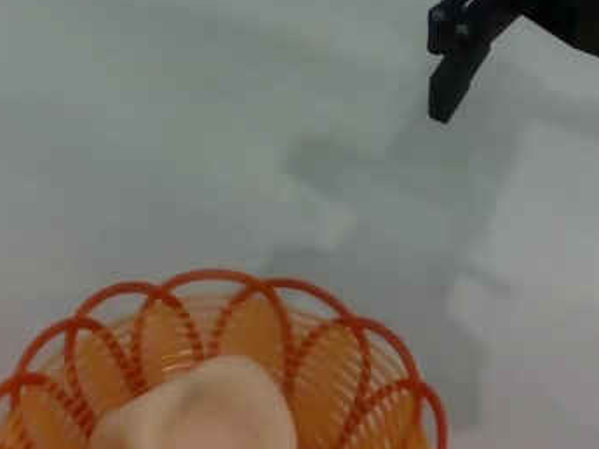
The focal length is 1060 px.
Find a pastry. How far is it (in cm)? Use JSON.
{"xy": [190, 439], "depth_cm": 30.1}
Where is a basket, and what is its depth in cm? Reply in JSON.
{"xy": [345, 411], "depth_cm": 35.7}
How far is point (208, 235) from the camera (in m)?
0.47
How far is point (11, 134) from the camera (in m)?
0.51
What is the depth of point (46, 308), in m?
0.41
